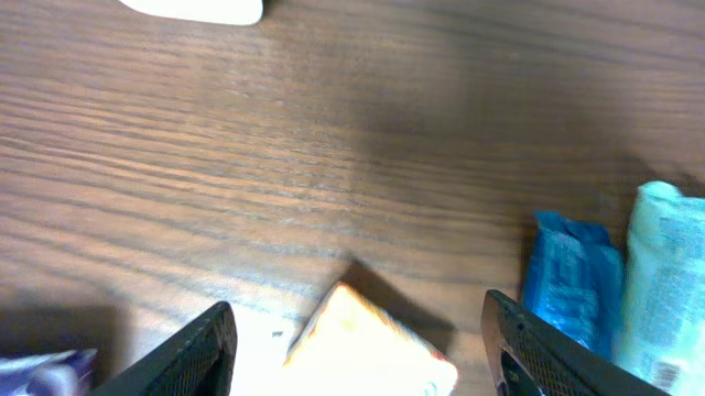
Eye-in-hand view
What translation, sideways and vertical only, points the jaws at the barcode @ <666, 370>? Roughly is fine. Right: 16 cm, down: 8 cm.
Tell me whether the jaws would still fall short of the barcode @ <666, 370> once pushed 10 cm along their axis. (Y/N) N.
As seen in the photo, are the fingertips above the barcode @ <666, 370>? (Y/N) Y.
